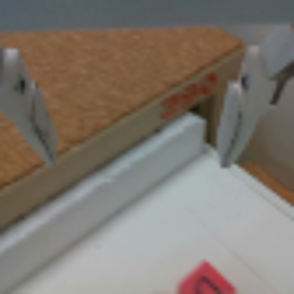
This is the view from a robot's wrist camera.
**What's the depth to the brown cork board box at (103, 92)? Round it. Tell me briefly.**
It's 34 cm away.

